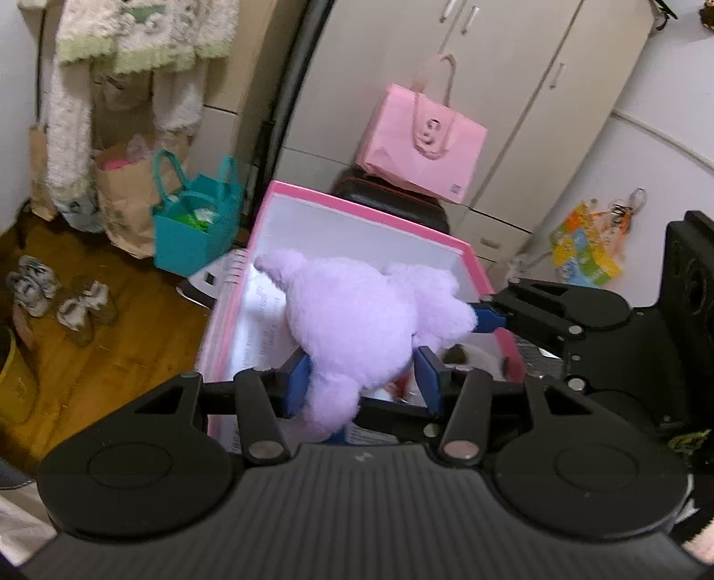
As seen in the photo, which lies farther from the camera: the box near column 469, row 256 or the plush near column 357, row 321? box
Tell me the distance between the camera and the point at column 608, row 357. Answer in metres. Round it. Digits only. 0.12
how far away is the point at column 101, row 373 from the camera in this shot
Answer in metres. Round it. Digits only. 0.72
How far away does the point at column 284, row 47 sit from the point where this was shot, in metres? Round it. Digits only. 0.94
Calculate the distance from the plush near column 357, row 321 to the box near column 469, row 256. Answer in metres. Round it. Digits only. 0.21
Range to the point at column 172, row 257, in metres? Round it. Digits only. 0.83
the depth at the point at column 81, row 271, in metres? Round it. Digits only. 0.88
